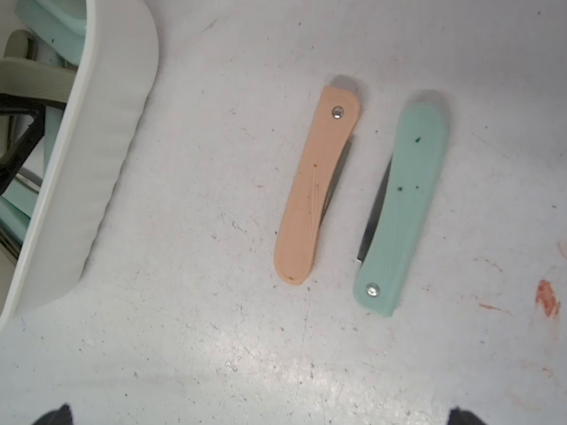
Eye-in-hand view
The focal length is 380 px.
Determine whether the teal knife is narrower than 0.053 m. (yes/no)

yes

